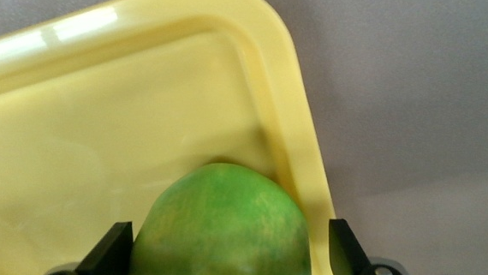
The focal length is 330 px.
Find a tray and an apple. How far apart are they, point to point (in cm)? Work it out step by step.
Tray: pixel (108, 99), depth ≈ 15.7 cm
Apple: pixel (222, 241), depth ≈ 11.9 cm
Gap in the image plane ≈ 7.7 cm
Depth gap = 15.7 − 11.9 = 3.8 cm
Straight-line distance = √(gap in the image plane² + depth gap²) = √(7.7² + 3.8²) = 8.6 cm
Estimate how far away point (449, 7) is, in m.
0.15
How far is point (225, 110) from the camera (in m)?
0.16
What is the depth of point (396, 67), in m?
0.16
